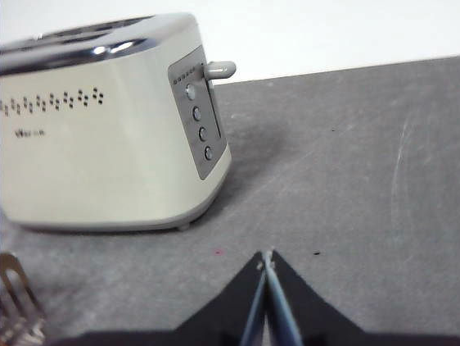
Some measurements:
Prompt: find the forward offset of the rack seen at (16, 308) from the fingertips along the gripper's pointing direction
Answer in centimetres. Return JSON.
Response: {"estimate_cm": 15.3}

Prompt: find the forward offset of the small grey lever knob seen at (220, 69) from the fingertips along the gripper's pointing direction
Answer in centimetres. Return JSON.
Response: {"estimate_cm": 26.6}

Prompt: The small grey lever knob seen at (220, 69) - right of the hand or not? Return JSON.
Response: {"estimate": false}

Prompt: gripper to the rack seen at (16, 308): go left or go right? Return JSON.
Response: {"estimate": "left"}

